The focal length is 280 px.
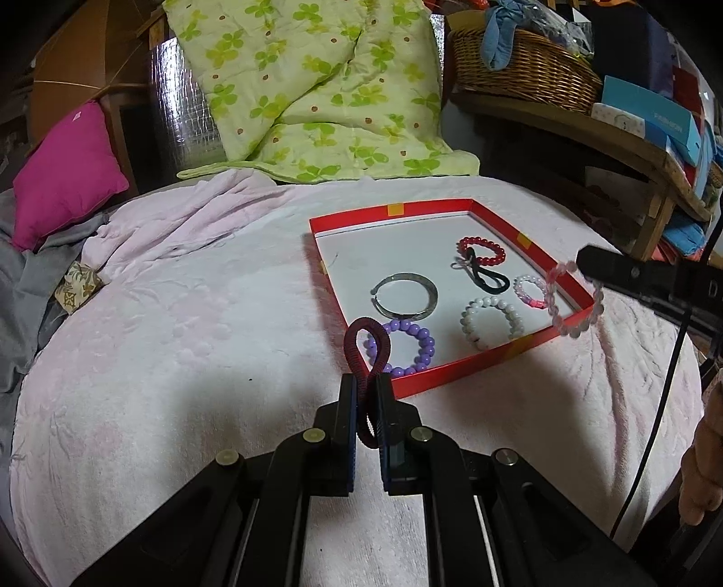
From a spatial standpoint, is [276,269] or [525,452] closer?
[525,452]

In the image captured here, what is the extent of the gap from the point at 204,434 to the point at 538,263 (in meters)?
0.40

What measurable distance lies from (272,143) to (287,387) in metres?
0.76

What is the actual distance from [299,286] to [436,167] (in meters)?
0.52

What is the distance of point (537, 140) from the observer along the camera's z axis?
0.77 m

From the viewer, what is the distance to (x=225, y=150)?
2.141 ft

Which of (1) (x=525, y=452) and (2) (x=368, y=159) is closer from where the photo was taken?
(1) (x=525, y=452)

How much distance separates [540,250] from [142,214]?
2.303 feet

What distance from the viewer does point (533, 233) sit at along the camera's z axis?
1.298ft

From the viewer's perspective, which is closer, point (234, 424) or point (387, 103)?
point (234, 424)

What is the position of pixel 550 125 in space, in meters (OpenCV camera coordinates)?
(0.474, -0.461, 0.455)

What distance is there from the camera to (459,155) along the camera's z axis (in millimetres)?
649

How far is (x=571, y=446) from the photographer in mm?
150

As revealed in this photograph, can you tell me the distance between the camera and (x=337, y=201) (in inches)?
19.30

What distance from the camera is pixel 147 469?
5.69 inches

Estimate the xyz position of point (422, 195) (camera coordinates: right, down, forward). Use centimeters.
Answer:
(12.0, -22.5, 50.2)

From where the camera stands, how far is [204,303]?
28.5 cm

